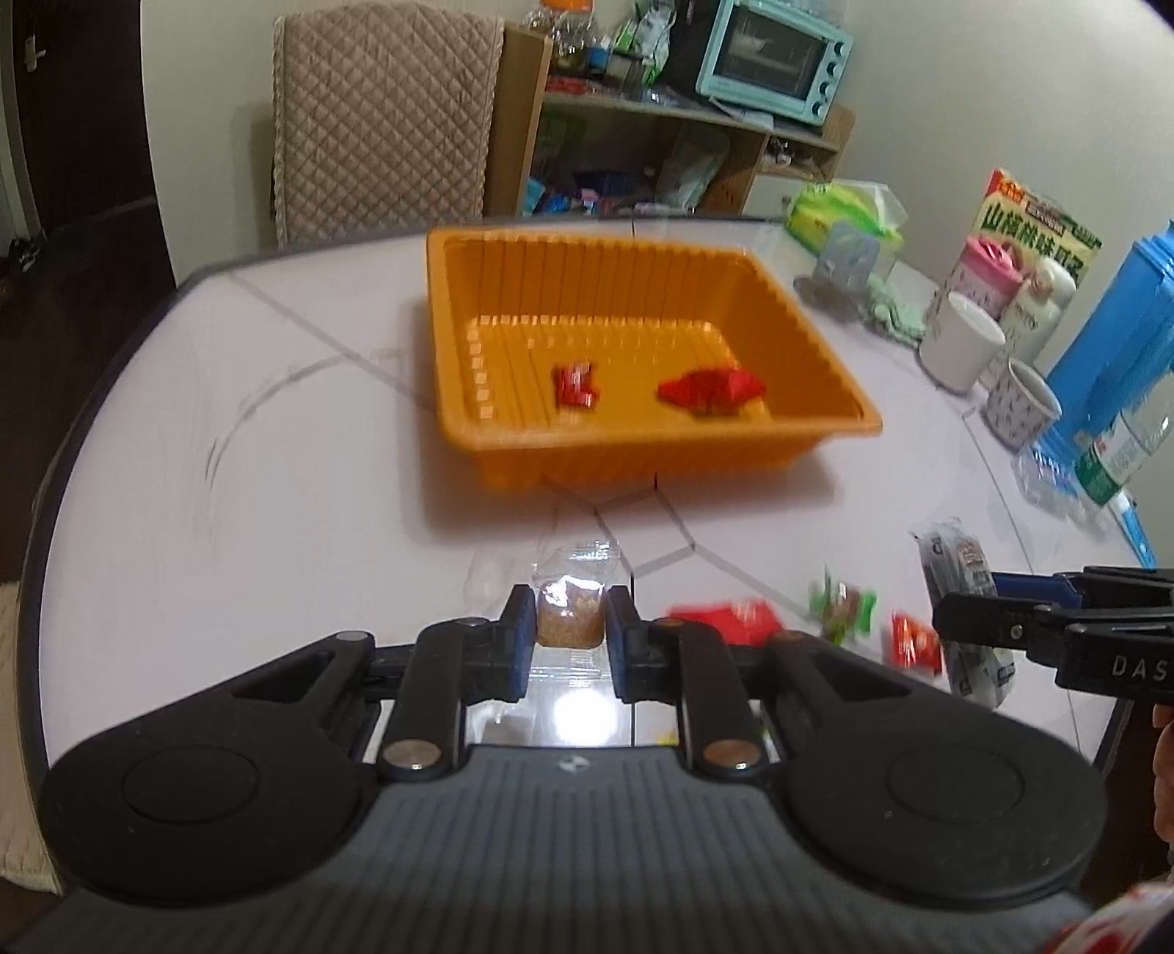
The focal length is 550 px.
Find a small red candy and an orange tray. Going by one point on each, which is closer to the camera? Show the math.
Small red candy: at (706, 389), depth ≈ 36.4 cm
Orange tray: at (519, 303), depth ≈ 40.9 cm
Depths: 36.4 < 40.9
Closer: small red candy
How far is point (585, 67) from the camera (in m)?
0.972
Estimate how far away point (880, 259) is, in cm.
60.2
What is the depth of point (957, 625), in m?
0.165
